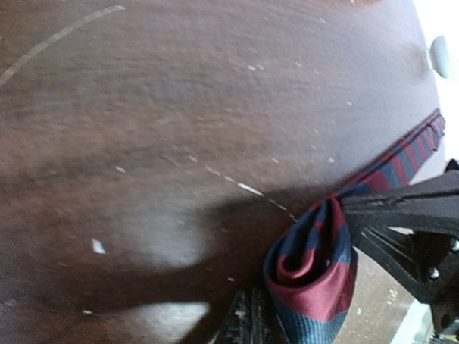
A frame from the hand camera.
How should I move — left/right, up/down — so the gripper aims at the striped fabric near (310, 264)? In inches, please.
0.8 inches right / 0.7 inches up
